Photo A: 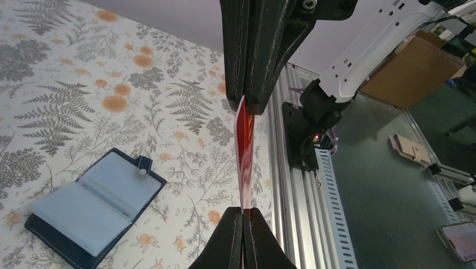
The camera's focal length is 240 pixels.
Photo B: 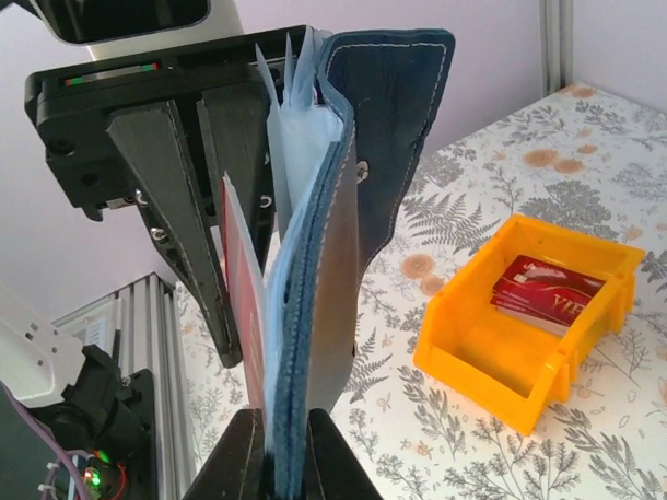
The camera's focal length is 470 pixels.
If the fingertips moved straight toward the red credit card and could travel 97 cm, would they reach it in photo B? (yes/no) Yes.
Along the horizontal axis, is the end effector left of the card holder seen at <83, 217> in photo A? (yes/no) No.
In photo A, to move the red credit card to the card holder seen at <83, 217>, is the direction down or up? down
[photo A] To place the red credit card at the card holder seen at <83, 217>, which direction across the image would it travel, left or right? left
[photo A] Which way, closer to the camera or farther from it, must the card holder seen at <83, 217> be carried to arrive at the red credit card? closer
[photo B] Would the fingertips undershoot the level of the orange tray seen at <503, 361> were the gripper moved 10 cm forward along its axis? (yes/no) Yes.
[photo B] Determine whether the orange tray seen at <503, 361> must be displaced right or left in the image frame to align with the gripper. left
